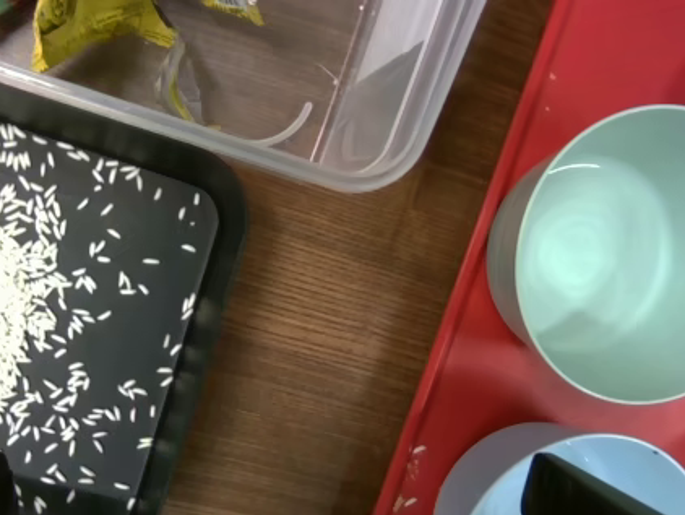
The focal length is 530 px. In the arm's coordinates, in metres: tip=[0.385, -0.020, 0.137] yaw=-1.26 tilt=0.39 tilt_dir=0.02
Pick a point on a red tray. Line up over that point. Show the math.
Red tray: pixel (632, 51)
Spot straight below the gripper: (234, 341)
Offset right in the picture ≈ 0.186 m
Offset up in the picture ≈ 0.137 m
Picture right, in the arm's axes = (cos(yaw), sin(yaw)) = (cos(-1.26), sin(-1.26)) = (0.306, -0.952)
Picture up, in the arm's axes = (-sin(yaw), cos(yaw)) = (0.952, 0.306)
Move = offset right × picture right + offset up × picture up = 0.186 × (0.306, -0.952) + 0.137 × (0.952, 0.306) = (0.187, -0.135) m
New position = tip + move = (0.385, -0.020) + (0.187, -0.135) = (0.572, -0.155) m
Distance to move = √(0.187² + (-0.135)²) = 0.231 m
Lined up to begin with (within 0.02 m)? 0.231 ≥ 0.02, so no
